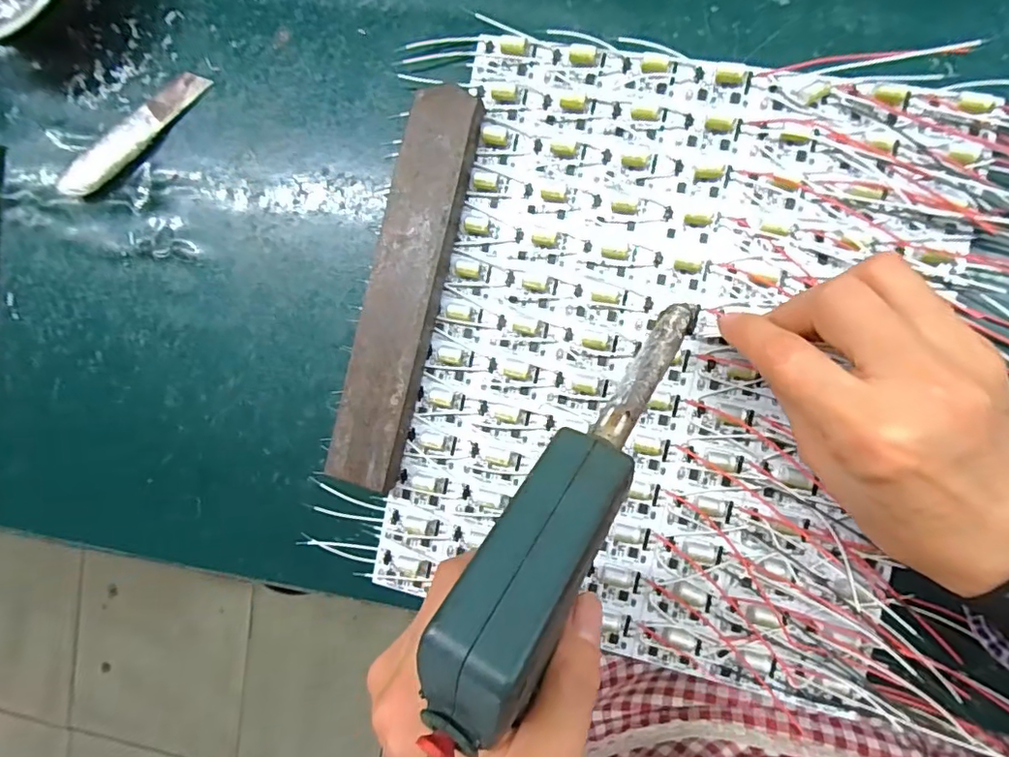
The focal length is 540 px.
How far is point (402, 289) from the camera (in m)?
0.267
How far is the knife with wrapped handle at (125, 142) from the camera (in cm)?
30.0
